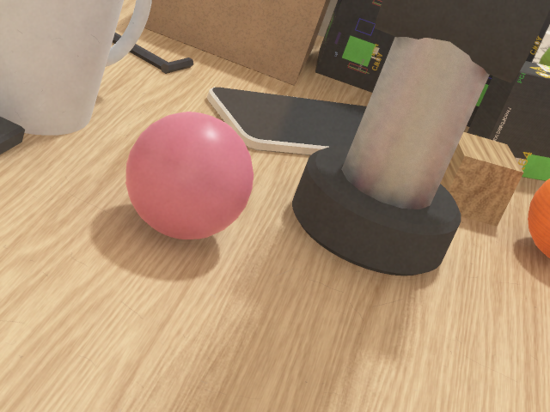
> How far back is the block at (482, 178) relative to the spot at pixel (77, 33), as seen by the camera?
10.8 cm
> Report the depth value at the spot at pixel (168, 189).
53.5 cm
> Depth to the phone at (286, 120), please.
74.5 cm
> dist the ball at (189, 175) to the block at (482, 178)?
25.0 cm
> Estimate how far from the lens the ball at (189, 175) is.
53.4 cm
